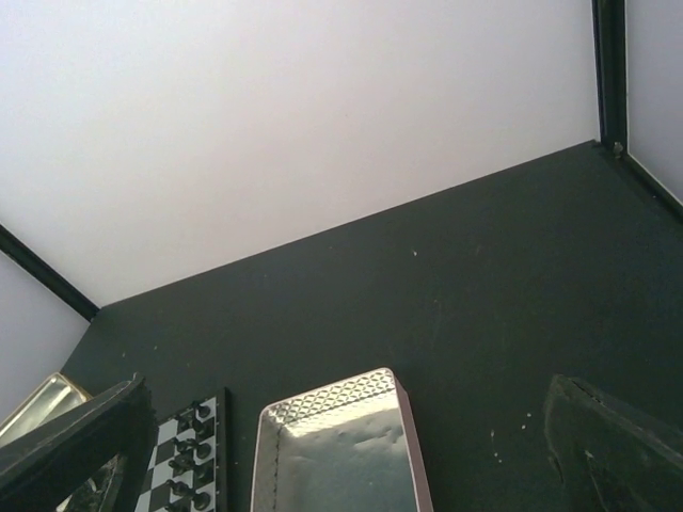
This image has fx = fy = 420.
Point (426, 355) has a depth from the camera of 51.7 cm.
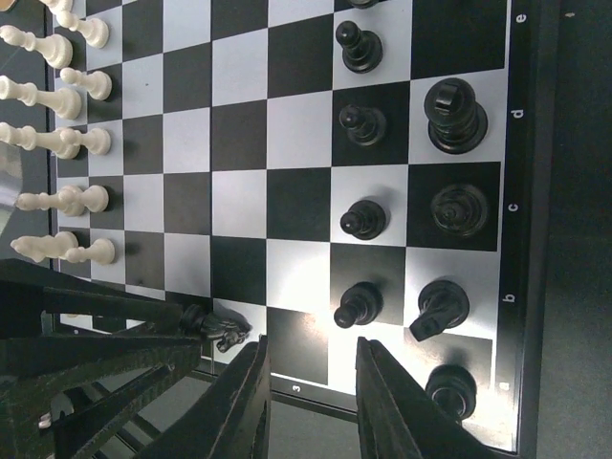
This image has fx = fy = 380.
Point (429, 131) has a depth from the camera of 13.5 cm.
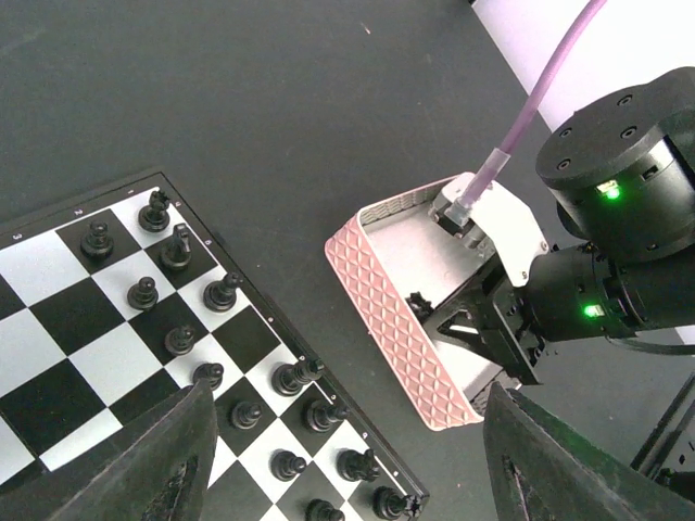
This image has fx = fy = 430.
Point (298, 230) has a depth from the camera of 33.2 cm.
